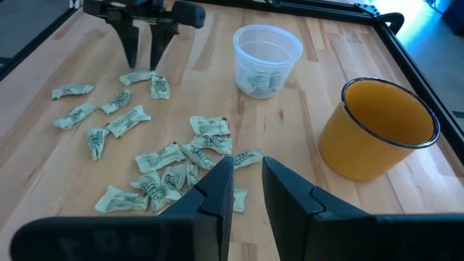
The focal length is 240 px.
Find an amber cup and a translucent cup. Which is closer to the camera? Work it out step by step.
Amber cup: pixel (382, 125), depth ≈ 33.0 cm
Translucent cup: pixel (268, 46), depth ≈ 40.5 cm
Compare the depths: 33.0 < 40.5
Closer: amber cup
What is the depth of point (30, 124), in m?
0.32
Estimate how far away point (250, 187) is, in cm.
29.7
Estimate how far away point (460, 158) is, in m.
0.36
